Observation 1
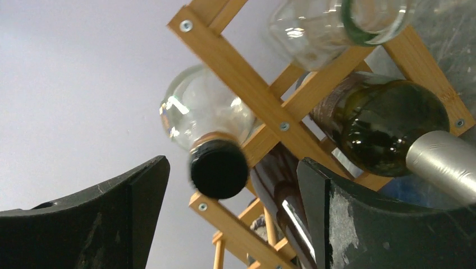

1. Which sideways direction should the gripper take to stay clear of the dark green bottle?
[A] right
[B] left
[B] left
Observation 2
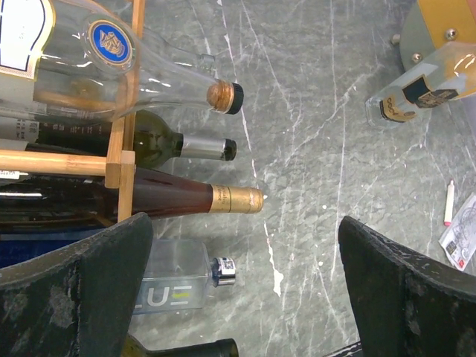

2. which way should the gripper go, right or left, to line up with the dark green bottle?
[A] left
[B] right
[A] left
